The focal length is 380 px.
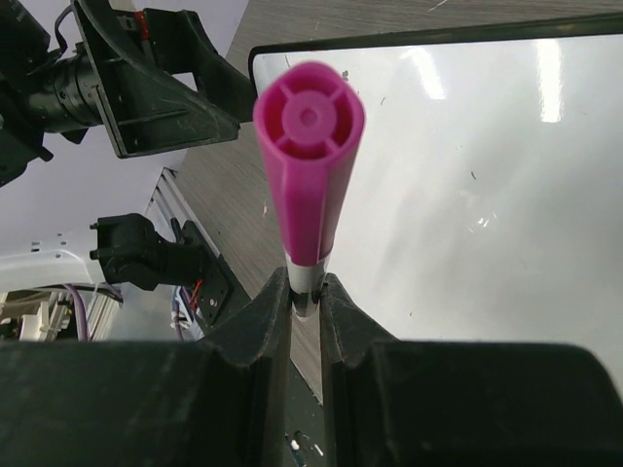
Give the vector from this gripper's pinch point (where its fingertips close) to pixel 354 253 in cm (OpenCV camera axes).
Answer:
(3.3, -0.3, 12.9)

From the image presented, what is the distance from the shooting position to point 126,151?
260 millimetres

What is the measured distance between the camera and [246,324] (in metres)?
0.090

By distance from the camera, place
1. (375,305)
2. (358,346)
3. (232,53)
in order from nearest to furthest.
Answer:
1. (358,346)
2. (375,305)
3. (232,53)

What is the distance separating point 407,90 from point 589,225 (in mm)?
96

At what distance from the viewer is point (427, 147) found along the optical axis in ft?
0.609

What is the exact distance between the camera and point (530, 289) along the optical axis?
0.172m

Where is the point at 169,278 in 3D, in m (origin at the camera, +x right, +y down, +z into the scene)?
(-0.199, 0.063, 0.528)

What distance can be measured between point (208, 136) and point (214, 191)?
35.8 cm

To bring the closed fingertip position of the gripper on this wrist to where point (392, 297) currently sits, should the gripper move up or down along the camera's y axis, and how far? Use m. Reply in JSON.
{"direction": "down", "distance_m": 0.027}

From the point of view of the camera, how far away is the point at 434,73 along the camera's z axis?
0.166m

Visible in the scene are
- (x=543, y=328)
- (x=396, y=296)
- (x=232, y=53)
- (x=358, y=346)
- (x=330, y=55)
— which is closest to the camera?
(x=358, y=346)

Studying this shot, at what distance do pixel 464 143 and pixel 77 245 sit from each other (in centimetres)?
46.2

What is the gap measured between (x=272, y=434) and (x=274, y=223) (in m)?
0.405

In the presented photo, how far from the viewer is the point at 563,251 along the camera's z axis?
0.153 m

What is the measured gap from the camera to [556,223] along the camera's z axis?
0.151 meters

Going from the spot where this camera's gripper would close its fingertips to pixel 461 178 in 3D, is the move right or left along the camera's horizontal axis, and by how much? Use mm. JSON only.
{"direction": "right", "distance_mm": 73}

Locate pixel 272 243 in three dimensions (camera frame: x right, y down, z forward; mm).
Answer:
(-50, 13, 466)

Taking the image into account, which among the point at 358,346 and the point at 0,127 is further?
the point at 0,127

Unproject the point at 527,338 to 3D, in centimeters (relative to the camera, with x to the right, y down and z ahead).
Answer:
(10.5, 5.1, 18.4)

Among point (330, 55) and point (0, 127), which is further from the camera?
point (0, 127)

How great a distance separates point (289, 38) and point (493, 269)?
0.463 metres

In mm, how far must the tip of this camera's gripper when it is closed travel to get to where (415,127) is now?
96

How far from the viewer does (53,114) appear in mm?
307

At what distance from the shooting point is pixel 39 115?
310 mm

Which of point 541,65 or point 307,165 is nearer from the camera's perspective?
point 307,165

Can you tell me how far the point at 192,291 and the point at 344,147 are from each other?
56.2 cm
